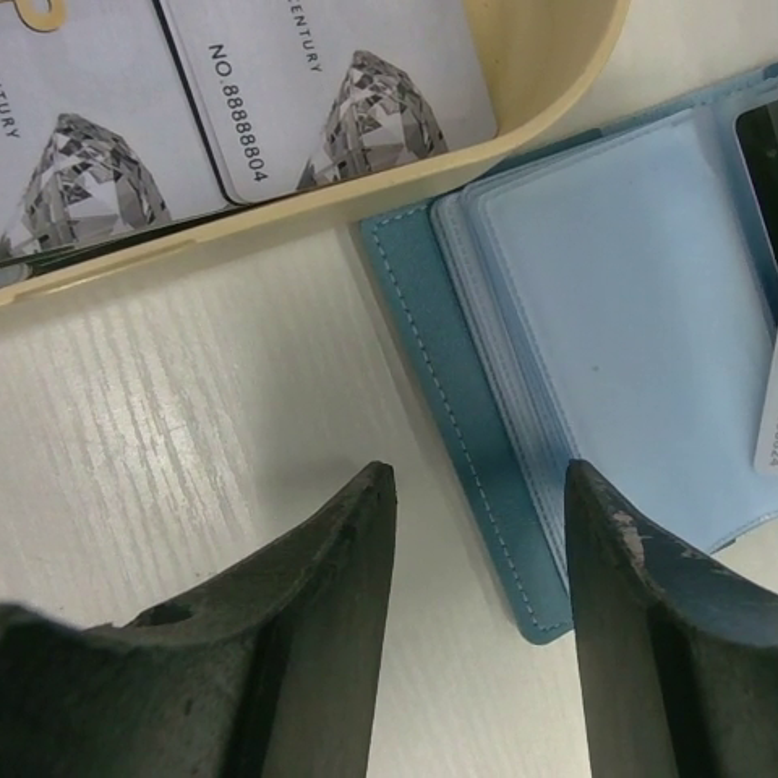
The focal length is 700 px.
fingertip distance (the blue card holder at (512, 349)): 2.8 cm
